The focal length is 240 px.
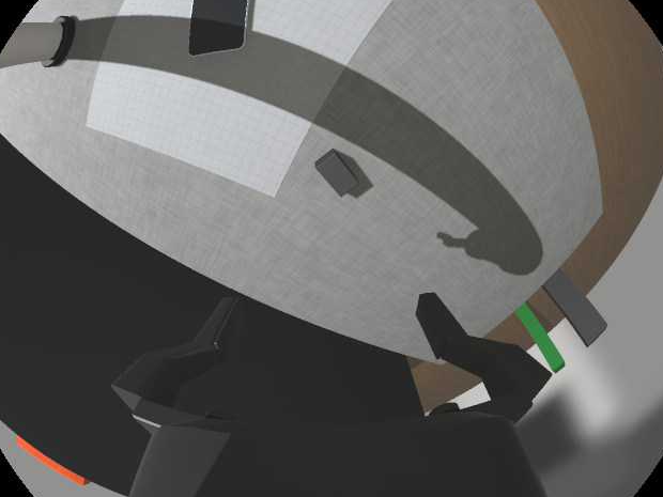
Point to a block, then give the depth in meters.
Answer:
(336, 172), 0.275 meters

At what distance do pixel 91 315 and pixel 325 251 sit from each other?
1.480 feet

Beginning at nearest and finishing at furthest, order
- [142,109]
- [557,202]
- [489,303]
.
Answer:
[142,109] → [557,202] → [489,303]

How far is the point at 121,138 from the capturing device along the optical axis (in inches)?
8.91

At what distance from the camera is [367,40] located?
0.207 m

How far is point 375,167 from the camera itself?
305 millimetres

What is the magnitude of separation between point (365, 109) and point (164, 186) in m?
0.294

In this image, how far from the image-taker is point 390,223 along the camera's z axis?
0.358 meters

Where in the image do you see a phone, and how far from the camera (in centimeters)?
[218,24], 16.8 centimeters

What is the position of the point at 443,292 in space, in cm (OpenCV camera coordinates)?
(23.5, 9.2, 46.5)

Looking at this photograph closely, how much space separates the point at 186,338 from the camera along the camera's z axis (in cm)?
39.3

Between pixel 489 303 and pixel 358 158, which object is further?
pixel 489 303

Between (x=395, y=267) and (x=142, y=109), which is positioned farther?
(x=395, y=267)

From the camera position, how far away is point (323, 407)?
473 millimetres

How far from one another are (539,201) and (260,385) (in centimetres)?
68.6

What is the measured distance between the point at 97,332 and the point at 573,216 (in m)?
1.054

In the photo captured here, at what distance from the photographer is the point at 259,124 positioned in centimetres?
25.7

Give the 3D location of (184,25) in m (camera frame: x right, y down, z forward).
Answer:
(-0.179, -0.271, 0.162)

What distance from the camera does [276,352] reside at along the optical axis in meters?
0.518
